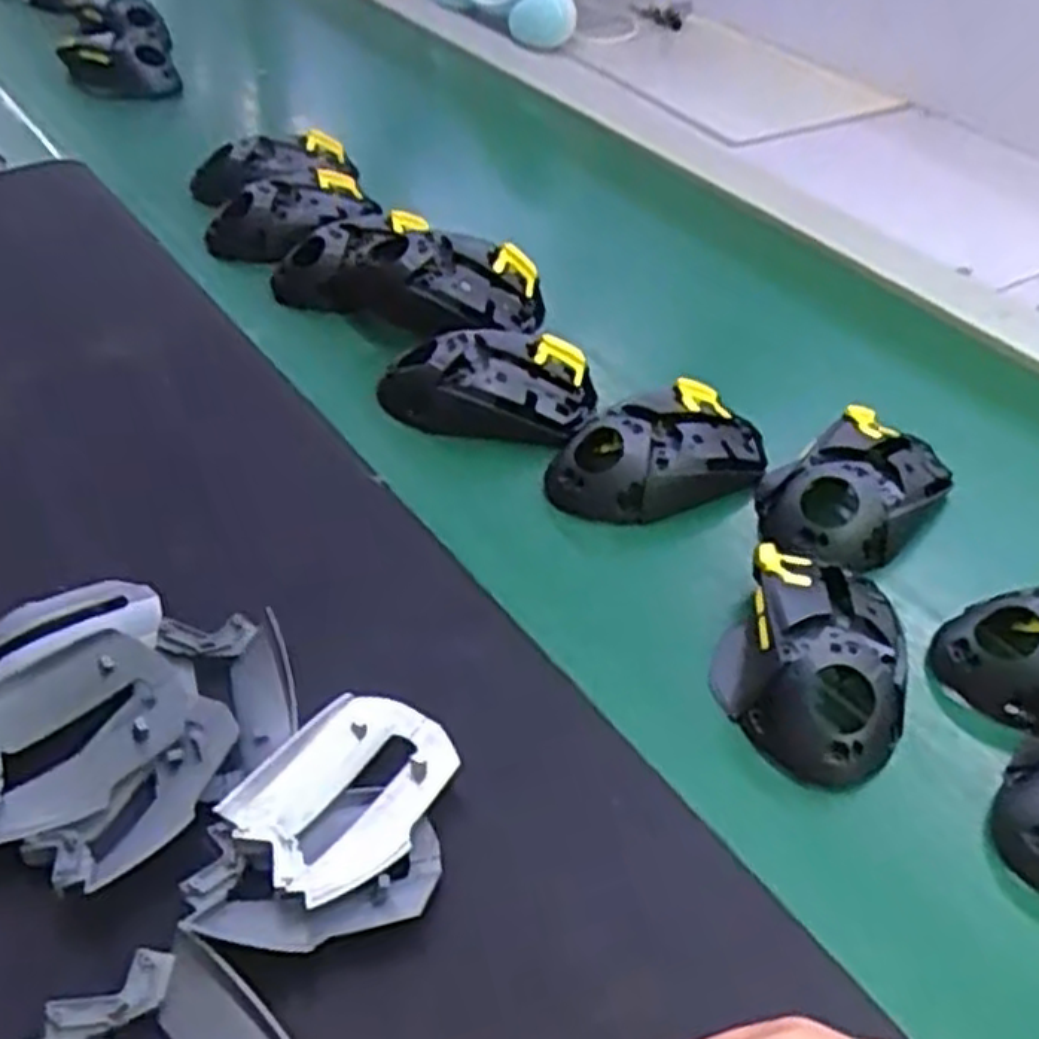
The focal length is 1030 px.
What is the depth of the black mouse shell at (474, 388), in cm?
55.3
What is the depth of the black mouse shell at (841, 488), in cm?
50.6
